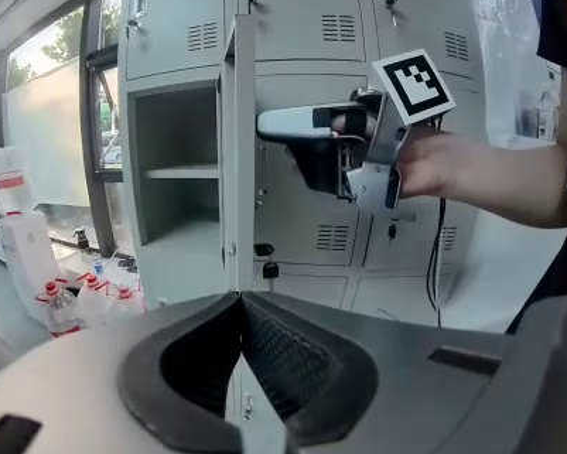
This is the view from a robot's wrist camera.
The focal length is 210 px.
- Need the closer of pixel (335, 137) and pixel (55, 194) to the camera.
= pixel (335, 137)
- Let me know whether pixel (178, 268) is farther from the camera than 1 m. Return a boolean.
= false
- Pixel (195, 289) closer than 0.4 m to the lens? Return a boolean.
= false
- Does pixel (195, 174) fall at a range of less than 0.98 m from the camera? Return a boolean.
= true
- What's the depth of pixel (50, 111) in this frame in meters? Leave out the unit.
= 0.956
